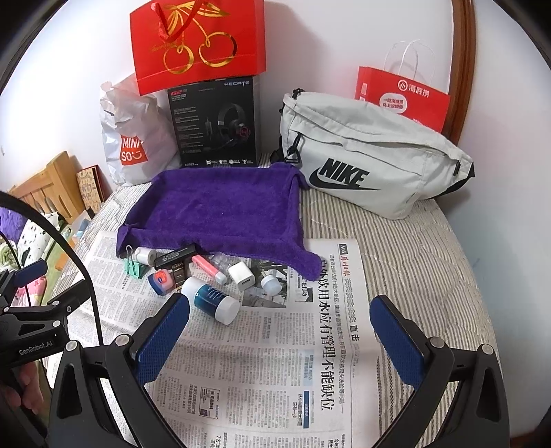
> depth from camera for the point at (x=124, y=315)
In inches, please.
10
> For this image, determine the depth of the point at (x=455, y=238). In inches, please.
14
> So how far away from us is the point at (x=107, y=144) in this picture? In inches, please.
15
